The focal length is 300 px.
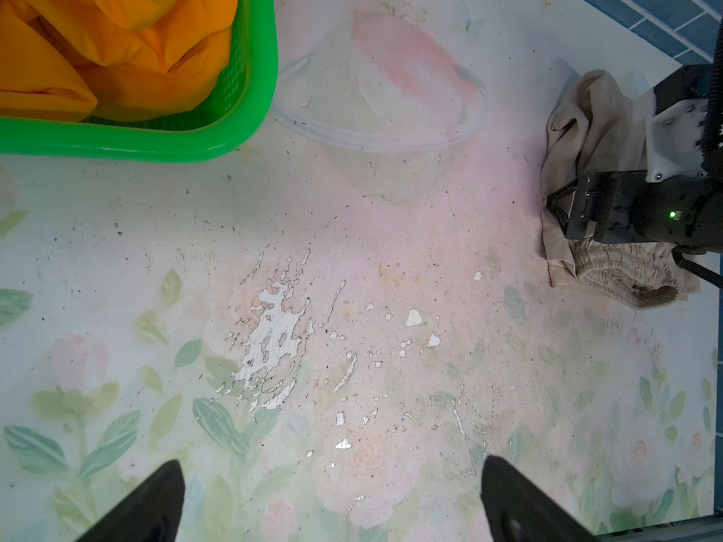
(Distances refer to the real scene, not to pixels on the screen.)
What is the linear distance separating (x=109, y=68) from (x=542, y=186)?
46.9 cm

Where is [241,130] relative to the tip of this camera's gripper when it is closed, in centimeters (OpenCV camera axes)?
(-6.4, -13.7, 9.6)

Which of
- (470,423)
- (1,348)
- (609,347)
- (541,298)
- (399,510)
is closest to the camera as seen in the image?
(1,348)

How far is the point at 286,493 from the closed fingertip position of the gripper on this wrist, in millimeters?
230

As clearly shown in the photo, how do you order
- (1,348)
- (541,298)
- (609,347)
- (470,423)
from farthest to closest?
(609,347)
(541,298)
(470,423)
(1,348)

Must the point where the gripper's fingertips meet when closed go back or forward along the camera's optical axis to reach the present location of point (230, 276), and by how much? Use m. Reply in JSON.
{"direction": "forward", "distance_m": 0.171}

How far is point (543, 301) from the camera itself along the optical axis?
1.403 ft

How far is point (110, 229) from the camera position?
0.735 feet

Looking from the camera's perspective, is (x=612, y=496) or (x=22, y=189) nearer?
(x=22, y=189)

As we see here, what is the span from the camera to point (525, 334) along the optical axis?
16.11 inches

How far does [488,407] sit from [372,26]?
422mm

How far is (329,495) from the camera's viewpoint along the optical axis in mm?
281

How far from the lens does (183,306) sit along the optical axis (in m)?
0.242

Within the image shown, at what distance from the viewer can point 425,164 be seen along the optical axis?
36.1 centimetres

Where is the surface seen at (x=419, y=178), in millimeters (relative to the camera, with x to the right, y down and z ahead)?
(61, -94, 355)

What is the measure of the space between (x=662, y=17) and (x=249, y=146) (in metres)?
0.683

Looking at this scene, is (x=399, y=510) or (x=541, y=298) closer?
(x=399, y=510)

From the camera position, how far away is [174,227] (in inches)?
9.61

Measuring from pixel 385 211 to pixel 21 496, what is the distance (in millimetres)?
372

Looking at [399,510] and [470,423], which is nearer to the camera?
[399,510]

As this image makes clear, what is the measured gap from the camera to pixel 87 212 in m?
0.219

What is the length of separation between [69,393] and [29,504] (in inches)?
3.06

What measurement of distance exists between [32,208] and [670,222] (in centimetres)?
51.1

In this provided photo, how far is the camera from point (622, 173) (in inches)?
12.60

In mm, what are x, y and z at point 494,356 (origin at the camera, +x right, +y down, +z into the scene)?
(160, 99, 383)

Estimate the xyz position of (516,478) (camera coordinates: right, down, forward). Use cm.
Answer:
(4.0, 5.1, 8.0)

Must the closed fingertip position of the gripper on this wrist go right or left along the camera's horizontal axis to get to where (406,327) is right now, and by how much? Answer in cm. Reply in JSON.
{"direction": "right", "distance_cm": 5.7}
